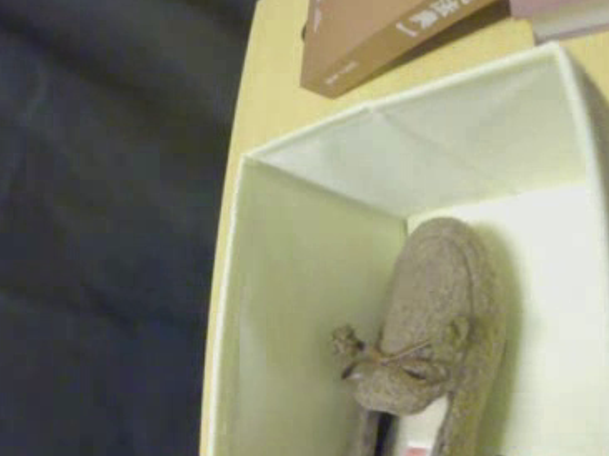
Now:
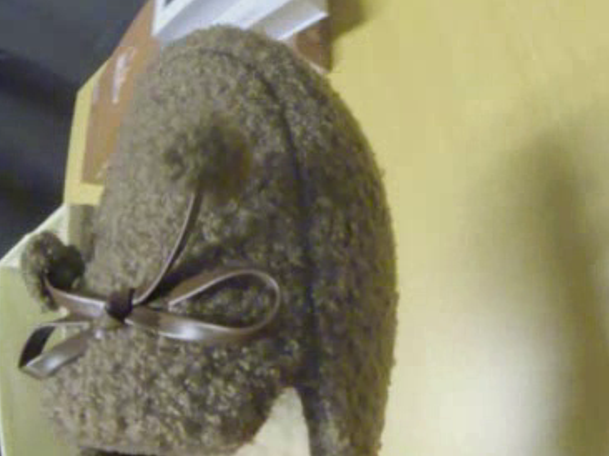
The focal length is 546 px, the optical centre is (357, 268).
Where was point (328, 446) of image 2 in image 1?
moved
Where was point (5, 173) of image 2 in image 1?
[149, 84]
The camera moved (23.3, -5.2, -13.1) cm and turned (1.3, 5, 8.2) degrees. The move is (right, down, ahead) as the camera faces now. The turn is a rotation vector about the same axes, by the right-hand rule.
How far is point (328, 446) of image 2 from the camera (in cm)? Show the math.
Match in image 1: it moved, so can't triangulate
Depth by eye ≈ 11.5 cm
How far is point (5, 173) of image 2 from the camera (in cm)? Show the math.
Match in image 1: (149, 84)
Lens distortion: too large to triangulate
Depth by eye ≈ 86.3 cm
